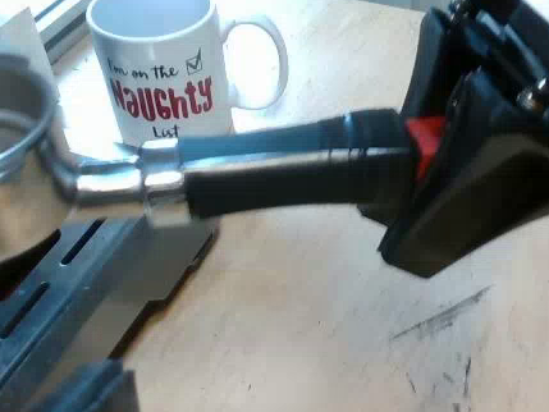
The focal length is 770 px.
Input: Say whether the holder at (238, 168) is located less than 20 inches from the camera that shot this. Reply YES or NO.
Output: YES
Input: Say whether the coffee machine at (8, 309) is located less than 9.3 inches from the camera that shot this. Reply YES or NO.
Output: NO
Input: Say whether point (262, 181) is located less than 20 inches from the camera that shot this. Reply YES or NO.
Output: YES
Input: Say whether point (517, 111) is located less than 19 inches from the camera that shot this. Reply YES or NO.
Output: YES
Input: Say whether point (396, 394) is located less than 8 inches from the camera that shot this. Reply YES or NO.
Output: NO
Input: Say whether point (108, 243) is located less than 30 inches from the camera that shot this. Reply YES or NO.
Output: YES
